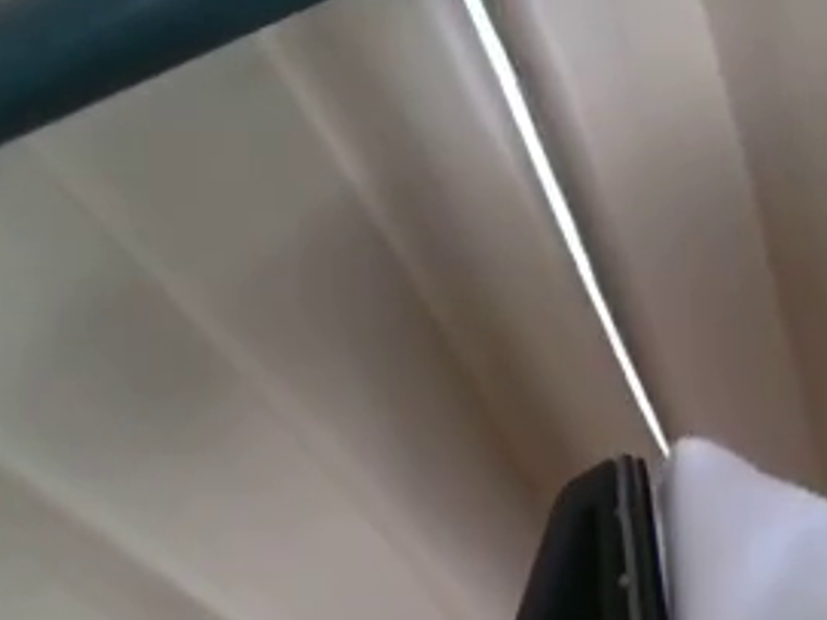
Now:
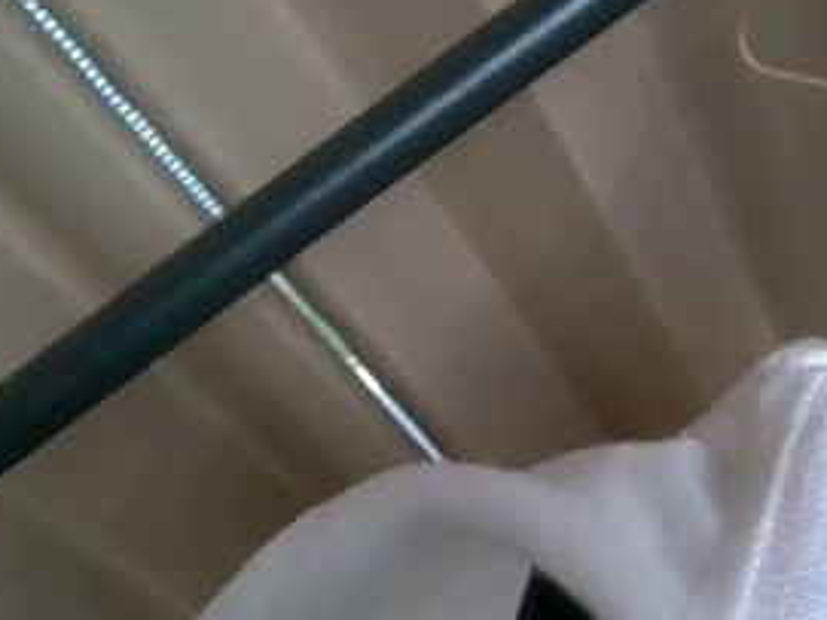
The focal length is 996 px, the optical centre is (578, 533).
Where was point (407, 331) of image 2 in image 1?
[607, 121]
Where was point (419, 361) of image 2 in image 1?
[610, 165]
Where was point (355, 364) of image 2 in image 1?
[533, 148]
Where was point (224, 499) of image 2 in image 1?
[336, 274]
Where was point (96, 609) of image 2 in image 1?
[163, 364]
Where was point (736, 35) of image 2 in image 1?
out of view
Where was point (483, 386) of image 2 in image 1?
[675, 216]
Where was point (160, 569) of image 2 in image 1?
[245, 337]
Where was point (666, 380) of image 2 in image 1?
out of view
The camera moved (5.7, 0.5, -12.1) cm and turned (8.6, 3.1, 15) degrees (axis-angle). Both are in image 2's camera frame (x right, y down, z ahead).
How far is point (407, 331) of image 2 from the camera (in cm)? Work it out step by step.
Same point in image 1: (607, 121)
Lens distortion: small
Corrected for the turn = (607, 121) rotated by (-8.6, -3.1, -15) degrees = (470, 298)
Parallax in x = 470 − 407 = 63 px
Pixels from centre = 470 − 578 = -108 px
Depth = (focal length × move right − pixels from centre × move ahead) / parallax = (996 × 5.7 − (-108) × (-12.1)) / 63 = (5677.2 − 1306.8) / 63 = 4370.4 / 63 = 69.4 cm
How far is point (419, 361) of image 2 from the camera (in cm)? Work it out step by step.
Same point in image 1: (610, 165)
Lens distortion: small
Corrected for the turn = (610, 165) rotated by (-8.6, -3.1, -15) degrees = (483, 336)
Parallax in x = 483 − 419 = 64 px
Pixels from centre = 483 − 578 = -95 px
Depth = (focal length × move right − pixels from centre × move ahead) / parallax = (996 × 5.7 − (-95) × (-12.1)) / 64 = (5677.2 − 1149.5) / 64 = 4527.7 / 64 = 70.7 cm
